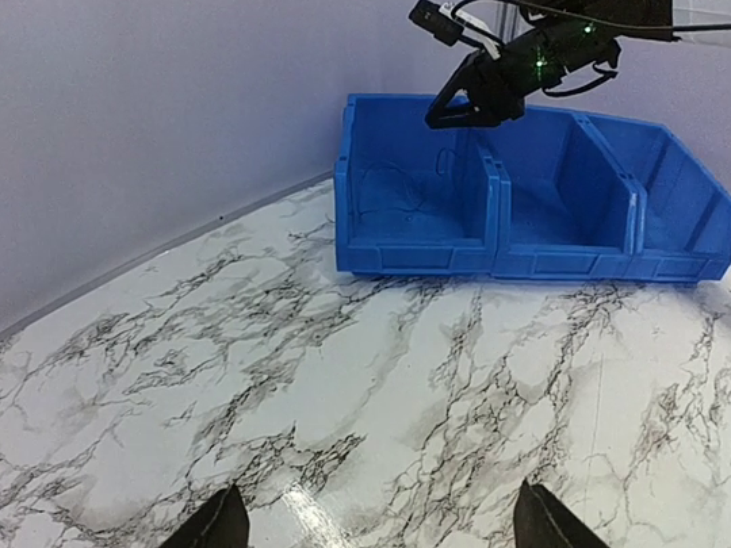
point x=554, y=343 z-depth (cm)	40.9
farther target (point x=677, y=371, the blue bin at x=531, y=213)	blue bin at x=531, y=213
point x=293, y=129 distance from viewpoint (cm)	56.7
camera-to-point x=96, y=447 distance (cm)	32.5
